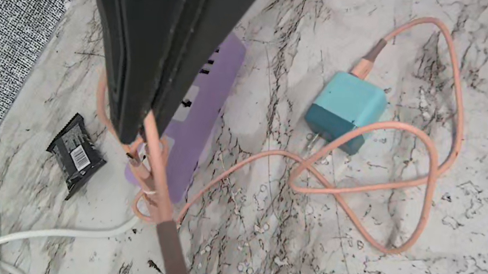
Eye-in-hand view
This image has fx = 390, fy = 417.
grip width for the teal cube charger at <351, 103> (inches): 1.5
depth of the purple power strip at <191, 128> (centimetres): 34.1
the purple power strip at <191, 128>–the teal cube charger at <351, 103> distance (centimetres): 13.2
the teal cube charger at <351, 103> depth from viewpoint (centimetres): 27.5
